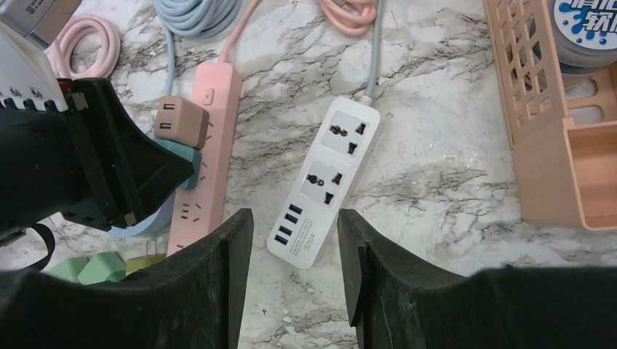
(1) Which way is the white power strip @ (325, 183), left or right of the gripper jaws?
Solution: right
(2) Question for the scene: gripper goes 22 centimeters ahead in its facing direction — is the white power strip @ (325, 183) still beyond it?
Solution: No.
